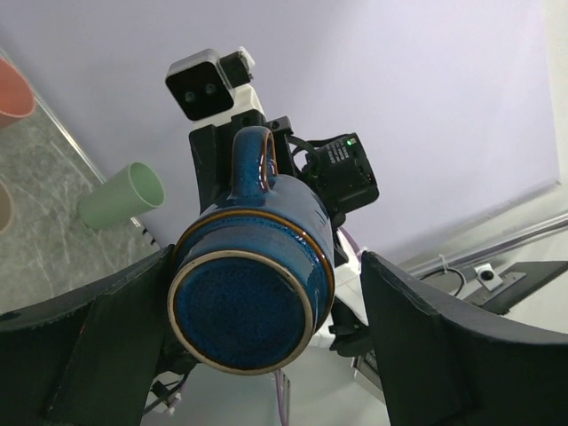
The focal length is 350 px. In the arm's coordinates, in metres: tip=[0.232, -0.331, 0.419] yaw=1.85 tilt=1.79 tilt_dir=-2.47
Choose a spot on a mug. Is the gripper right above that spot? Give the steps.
Mug: at (253, 287)
Where the gripper would land: (268, 256)
Offset right in the picture ≈ -0.010 m
Offset up in the picture ≈ -0.035 m
Picture right, in the arm's axes = (cos(yaw), sin(yaw)) = (cos(1.85), sin(1.85)) = (-0.276, 0.961)
Picture up, in the arm's axes = (-sin(yaw), cos(yaw)) = (-0.961, -0.276)
Move = offset right * picture right + offset up * picture up = -0.010 * (-0.276, 0.961) + (-0.035) * (-0.961, -0.276) = (0.036, 0.000) m
New position = tip + move = (0.232, -0.331) + (0.036, 0.000) = (0.268, -0.331) m
Length of the move = sqrt(0.036^2 + 0.000^2) = 0.036 m
Lined up (within 0.02 m)? 0.036 >= 0.02, so no
